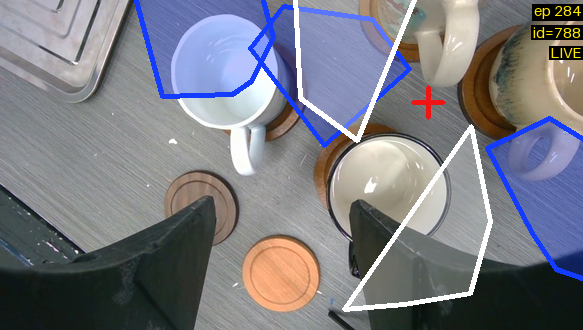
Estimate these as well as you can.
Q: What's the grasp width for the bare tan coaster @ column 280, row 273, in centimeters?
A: 9.1cm.
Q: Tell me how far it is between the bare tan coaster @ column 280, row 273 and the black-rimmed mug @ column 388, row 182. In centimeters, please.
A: 15.8cm.
